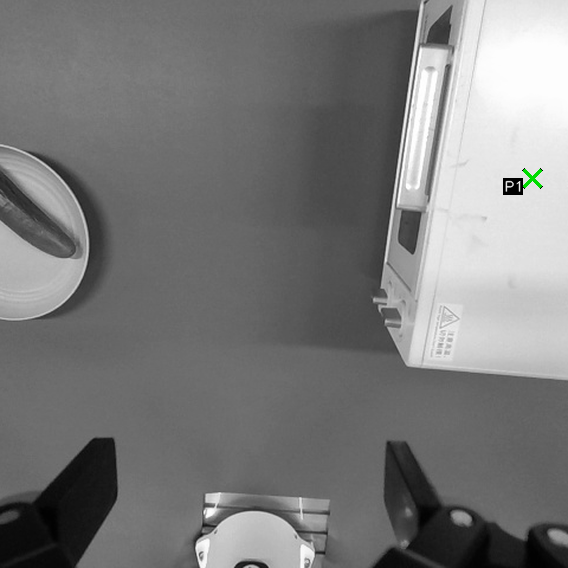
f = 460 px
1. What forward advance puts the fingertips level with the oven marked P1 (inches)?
9.2 inches in the pointing direction.
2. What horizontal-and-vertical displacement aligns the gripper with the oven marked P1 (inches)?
The move is 8.2 inches right and 4.4 inches up.
